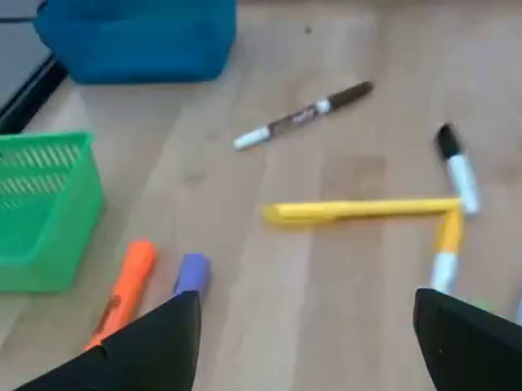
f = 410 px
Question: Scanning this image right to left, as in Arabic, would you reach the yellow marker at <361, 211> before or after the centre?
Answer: Before.

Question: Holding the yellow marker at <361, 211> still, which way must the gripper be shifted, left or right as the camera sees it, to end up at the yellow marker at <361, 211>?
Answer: Right.

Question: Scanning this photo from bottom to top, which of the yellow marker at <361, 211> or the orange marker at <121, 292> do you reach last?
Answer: The yellow marker.

